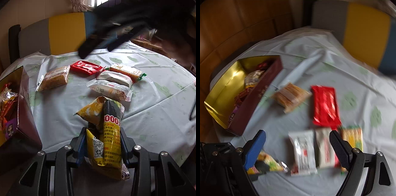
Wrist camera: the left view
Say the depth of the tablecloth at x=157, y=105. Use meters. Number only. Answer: 0.162
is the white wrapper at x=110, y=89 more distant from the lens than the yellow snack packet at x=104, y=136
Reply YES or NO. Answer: YES
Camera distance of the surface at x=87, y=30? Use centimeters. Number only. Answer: 77.3
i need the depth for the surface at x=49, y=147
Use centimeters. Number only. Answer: 10.2
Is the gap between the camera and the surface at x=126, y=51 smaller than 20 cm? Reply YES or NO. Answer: NO
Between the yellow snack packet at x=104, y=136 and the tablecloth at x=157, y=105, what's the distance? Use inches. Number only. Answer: 5.5
